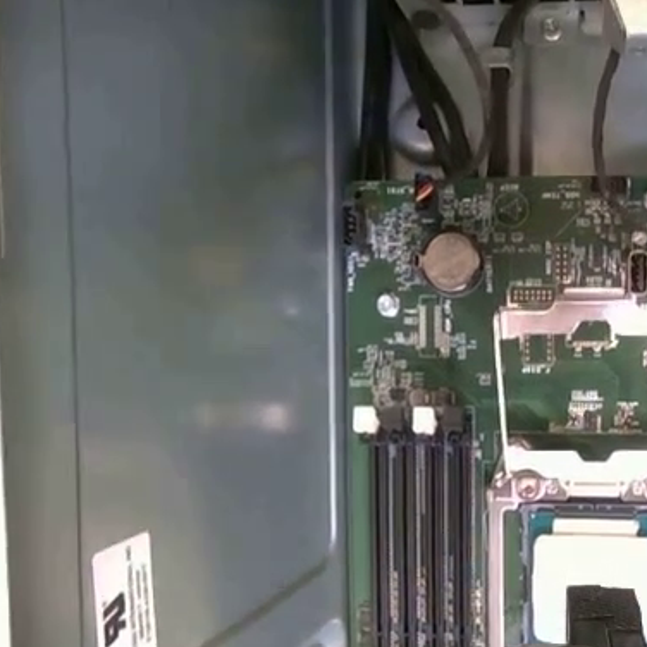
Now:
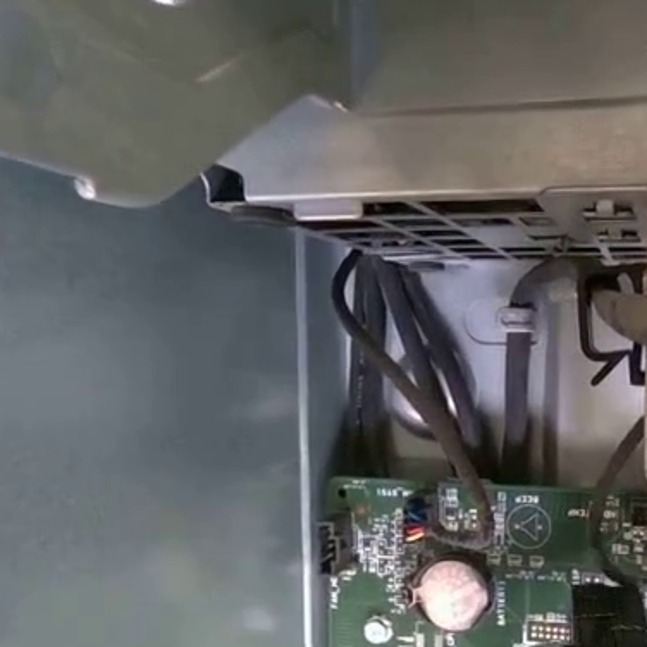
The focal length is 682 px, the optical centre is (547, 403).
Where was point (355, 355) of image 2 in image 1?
[366, 91]
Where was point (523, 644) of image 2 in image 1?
[507, 306]
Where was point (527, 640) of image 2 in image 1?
[510, 303]
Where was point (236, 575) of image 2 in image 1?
[285, 206]
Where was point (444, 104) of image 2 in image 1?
out of view
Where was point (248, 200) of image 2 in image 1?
out of view
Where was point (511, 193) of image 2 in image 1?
out of view
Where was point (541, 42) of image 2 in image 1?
out of view
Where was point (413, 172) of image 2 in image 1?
out of view
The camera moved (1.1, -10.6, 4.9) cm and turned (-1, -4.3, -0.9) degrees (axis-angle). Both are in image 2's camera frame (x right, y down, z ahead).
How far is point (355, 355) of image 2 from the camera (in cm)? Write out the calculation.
Match in image 1: (366, 91)
Lens distortion: small
Corrected for the turn = (366, 91) rotated by (1, 4.3, 0.9) degrees = (424, 79)
Disparity in y = 79 - 355 = -276 px
Pixels from centre = 79 - 403 = -324 px
Depth = (focal length · move down - pixels from centre · move ahead) / disparity = (682 · (-10.6) - (-324) · 4.9) / (-276) = (-7229.2 - (-1587.6)) / (-276) = -5641.6 / (-276) = 20.4 cm
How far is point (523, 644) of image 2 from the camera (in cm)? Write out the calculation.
Match in image 1: (507, 306)
Lens distortion: small
Corrected for the turn = (507, 306) rotated by (1, 4.3, 0.9) degrees = (560, 294)
Disparity in y = 294 - 644 = -350 px
Pixels from centre = 294 - 403 = -109 px
Depth = (focal length · move down - pixels from centre · move ahead) / disparity = (682 · (-10.6) - (-109) · 4.9) / (-350) = (-7229.2 - (-534.1)) / (-350) = -6695.1 / (-350) = 19.1 cm
